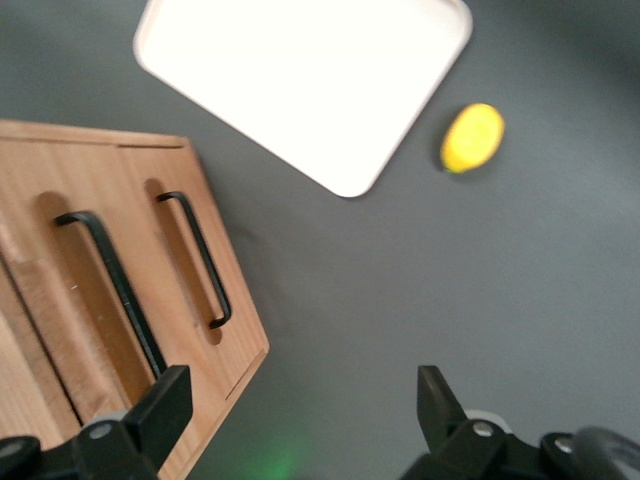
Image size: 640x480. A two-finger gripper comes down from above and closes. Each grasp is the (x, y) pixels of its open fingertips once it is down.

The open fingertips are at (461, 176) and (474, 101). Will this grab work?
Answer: Yes

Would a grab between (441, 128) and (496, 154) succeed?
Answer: Yes

